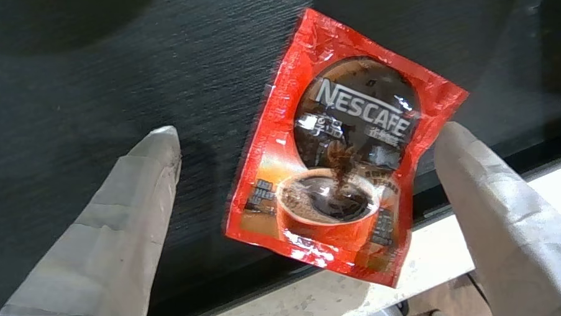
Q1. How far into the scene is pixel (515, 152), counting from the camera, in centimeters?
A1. About 18.2 centimeters.

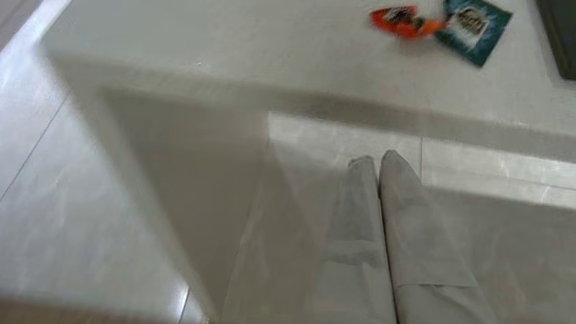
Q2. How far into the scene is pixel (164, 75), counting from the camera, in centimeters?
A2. About 42.1 centimeters.

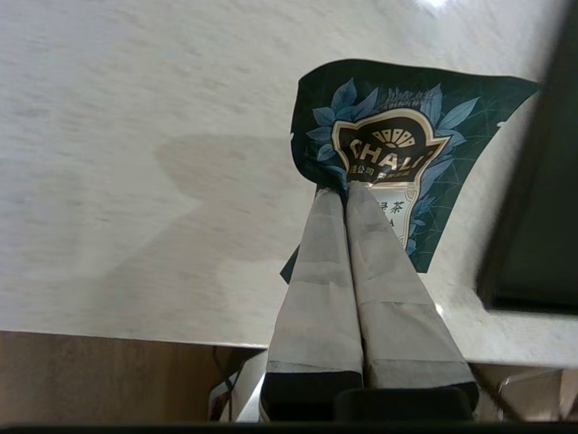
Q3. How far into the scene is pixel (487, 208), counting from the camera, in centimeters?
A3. About 22.9 centimeters.

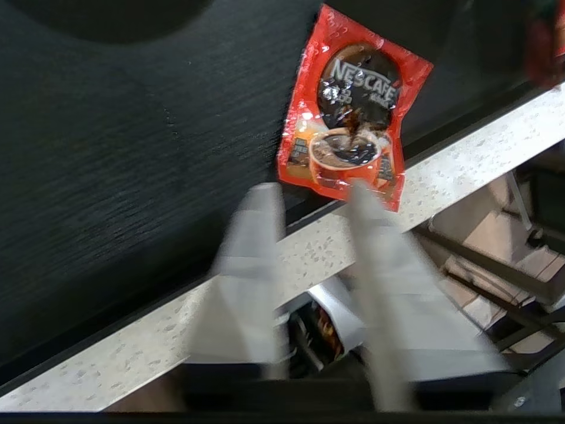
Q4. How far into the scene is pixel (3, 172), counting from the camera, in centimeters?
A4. About 15.2 centimeters.

